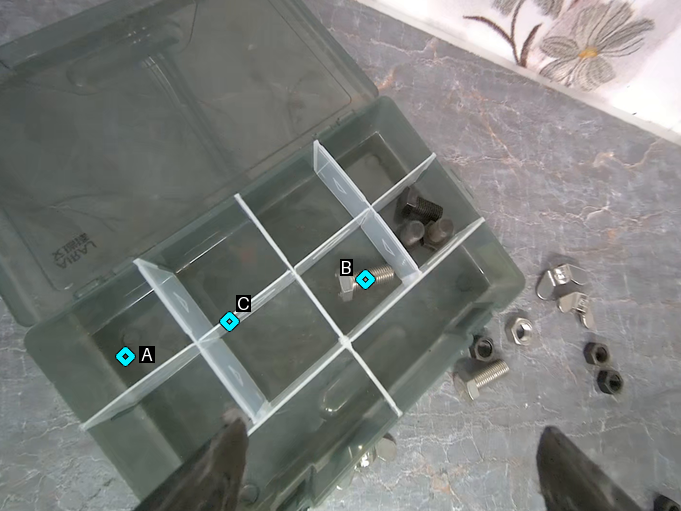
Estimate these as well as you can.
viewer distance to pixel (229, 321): 240 millimetres.
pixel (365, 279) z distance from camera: 278 millimetres.
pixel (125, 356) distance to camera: 271 millimetres.
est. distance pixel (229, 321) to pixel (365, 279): 107 millimetres.
